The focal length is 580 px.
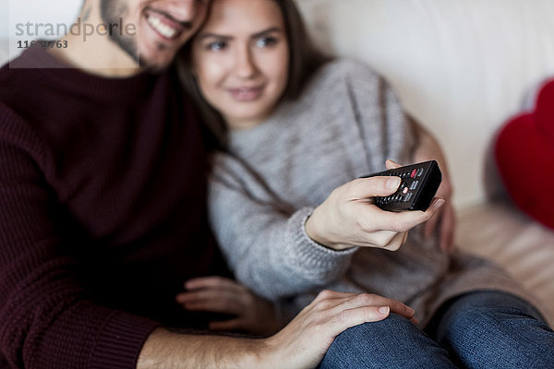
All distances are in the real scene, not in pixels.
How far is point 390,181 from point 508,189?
0.83m

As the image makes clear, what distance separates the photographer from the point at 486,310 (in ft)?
2.61

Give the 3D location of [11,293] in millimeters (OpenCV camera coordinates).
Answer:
(-348, 144, 760)

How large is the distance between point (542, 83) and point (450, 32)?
282 millimetres

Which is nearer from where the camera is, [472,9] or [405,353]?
[405,353]

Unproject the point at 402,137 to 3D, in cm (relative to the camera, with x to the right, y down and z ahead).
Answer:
(22, -8, 101)

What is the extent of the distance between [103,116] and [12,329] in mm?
347

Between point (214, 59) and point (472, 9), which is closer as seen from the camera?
point (214, 59)

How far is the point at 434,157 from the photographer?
104cm

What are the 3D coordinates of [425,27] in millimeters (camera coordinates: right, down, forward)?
(327, -347, 1277)

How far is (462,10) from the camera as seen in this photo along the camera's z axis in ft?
4.34

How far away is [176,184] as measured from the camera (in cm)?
98

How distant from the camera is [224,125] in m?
1.16

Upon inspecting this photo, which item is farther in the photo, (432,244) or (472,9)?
(472,9)

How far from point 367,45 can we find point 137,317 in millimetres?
754

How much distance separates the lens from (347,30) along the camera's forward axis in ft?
4.05

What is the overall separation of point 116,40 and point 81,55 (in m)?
0.06

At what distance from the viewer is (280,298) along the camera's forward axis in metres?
0.95

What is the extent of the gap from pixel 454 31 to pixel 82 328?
100cm

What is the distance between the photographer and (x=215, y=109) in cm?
113

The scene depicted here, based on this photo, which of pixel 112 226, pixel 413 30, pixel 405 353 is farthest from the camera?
pixel 413 30

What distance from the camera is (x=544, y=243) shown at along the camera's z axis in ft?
4.01

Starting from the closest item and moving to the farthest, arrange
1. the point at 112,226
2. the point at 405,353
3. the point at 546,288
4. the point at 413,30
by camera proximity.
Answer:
the point at 405,353 < the point at 112,226 < the point at 546,288 < the point at 413,30
